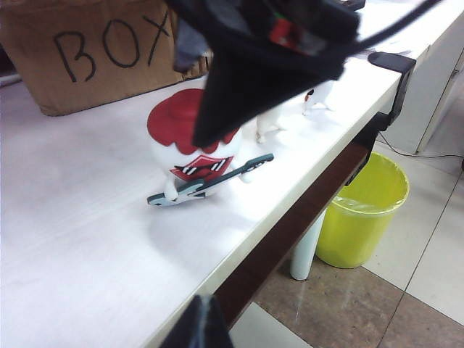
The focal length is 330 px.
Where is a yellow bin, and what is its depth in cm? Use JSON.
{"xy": [362, 210], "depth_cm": 83.8}
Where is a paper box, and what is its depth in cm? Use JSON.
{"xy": [94, 58], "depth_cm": 32.0}
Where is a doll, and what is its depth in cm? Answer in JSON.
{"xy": [192, 156], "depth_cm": 20.4}
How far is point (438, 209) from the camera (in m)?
1.112
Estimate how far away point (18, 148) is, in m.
0.297
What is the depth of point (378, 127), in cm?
39.1
